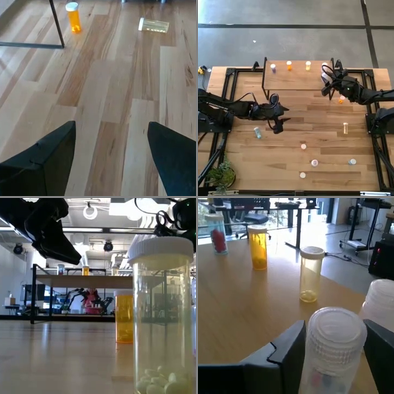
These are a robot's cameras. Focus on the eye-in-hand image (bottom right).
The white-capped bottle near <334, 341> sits 3.4 inches from the camera.
